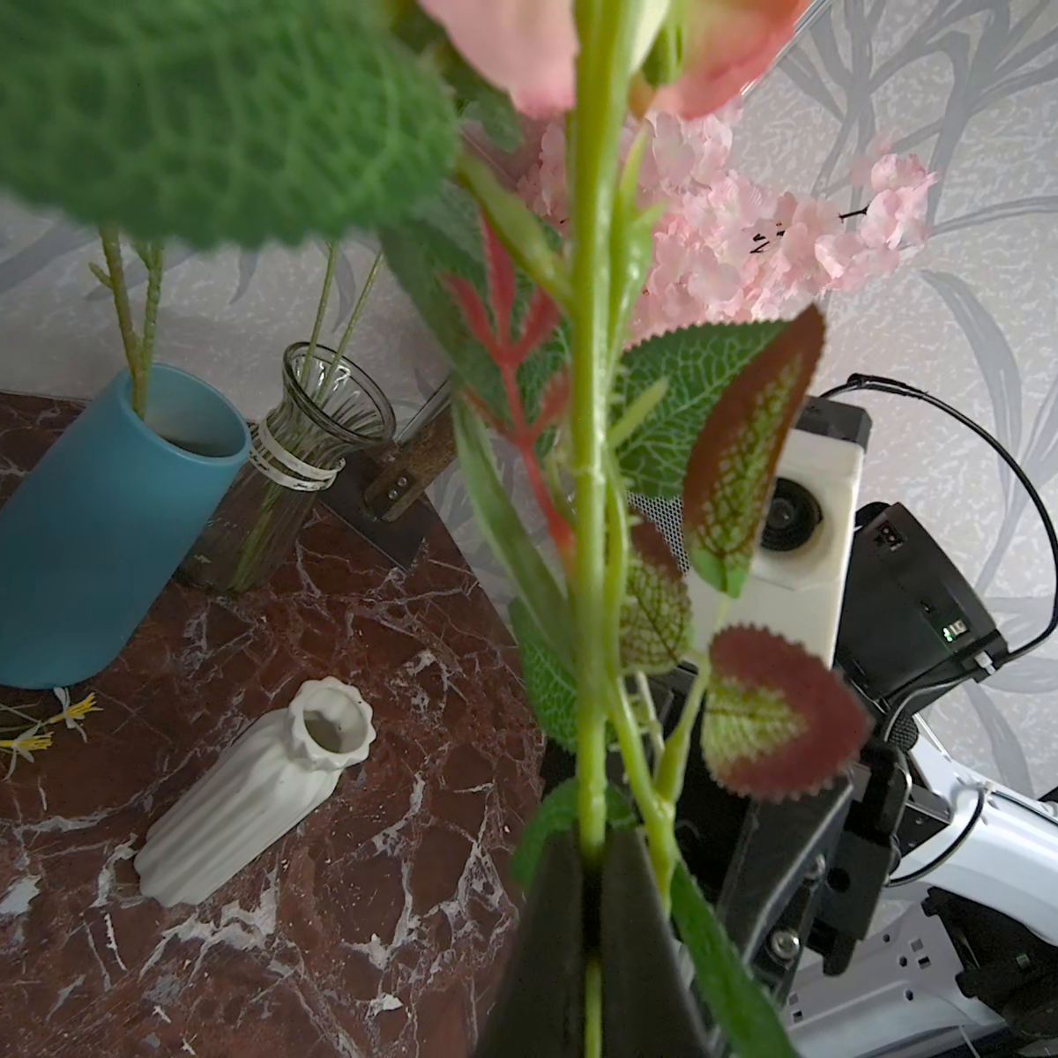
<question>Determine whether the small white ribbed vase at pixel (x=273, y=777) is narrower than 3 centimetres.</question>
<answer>no</answer>
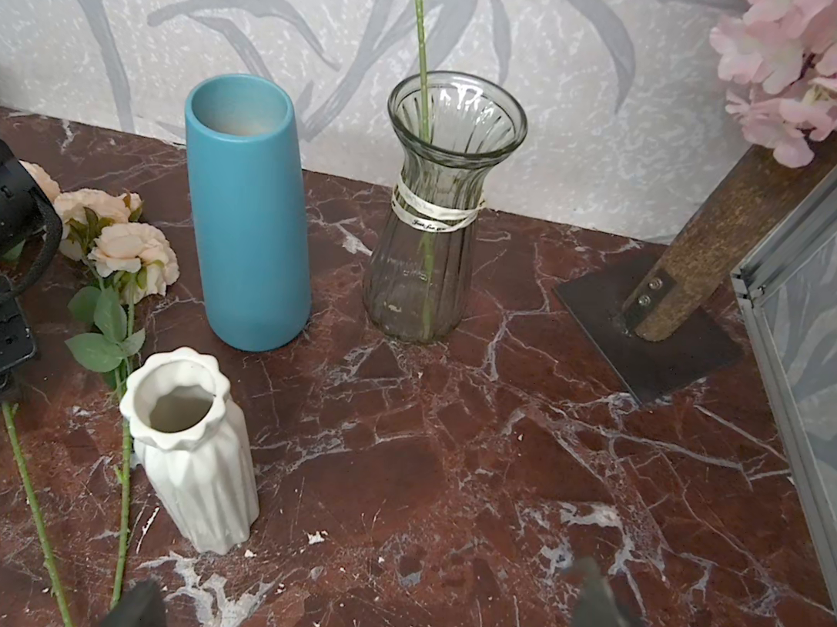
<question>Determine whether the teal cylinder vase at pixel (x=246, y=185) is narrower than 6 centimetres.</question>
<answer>no</answer>
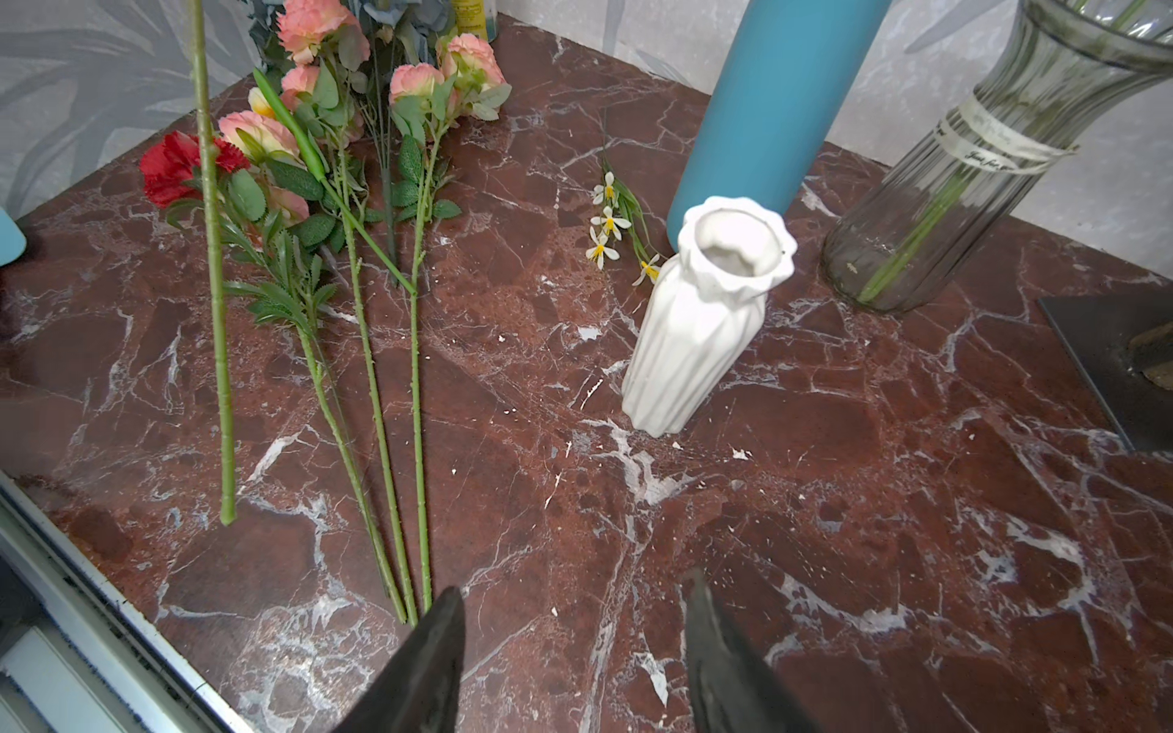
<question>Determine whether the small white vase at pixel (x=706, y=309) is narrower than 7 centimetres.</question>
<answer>yes</answer>
